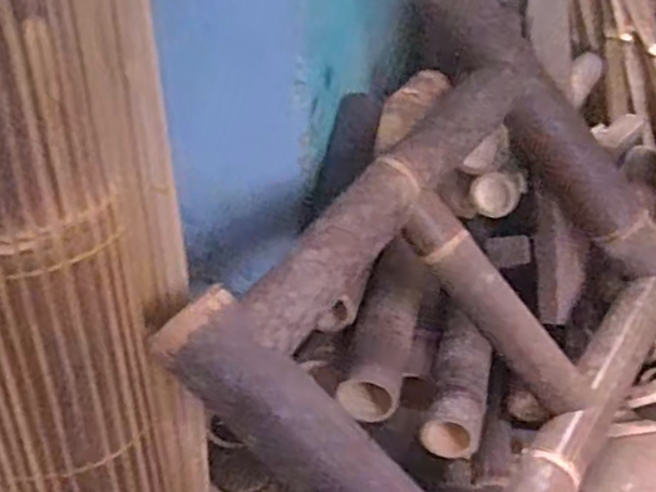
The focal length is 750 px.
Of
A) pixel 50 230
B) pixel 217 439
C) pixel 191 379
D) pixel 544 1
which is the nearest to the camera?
pixel 50 230

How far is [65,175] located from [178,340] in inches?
6.02

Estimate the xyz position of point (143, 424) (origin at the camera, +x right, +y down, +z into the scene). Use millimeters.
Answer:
(-153, 152, 649)

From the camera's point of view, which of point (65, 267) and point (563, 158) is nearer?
point (65, 267)

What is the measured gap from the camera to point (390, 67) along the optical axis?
3.896ft

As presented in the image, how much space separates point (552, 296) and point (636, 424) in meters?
0.227

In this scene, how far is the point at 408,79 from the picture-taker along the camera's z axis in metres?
1.211

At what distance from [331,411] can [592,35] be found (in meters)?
1.062

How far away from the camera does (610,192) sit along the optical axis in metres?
0.922

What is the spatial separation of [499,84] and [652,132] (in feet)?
2.466

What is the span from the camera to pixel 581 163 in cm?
92.5

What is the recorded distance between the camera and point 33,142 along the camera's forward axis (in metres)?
0.500

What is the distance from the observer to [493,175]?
3.275 feet

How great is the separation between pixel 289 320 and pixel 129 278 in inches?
5.22

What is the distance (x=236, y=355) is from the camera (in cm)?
61.3

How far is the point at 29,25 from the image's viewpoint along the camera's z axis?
47.6 cm

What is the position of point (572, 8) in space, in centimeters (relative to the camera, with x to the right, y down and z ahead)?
(45.3, -43.8, 137.6)

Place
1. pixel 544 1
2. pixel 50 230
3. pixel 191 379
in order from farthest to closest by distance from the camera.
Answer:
1. pixel 544 1
2. pixel 191 379
3. pixel 50 230

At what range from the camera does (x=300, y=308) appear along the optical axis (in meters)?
0.655

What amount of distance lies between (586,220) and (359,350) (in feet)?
1.116

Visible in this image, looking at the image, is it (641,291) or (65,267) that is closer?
(65,267)

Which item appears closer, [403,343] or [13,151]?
[13,151]

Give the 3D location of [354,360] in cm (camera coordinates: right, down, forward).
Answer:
(3.2, 13.2, 86.0)
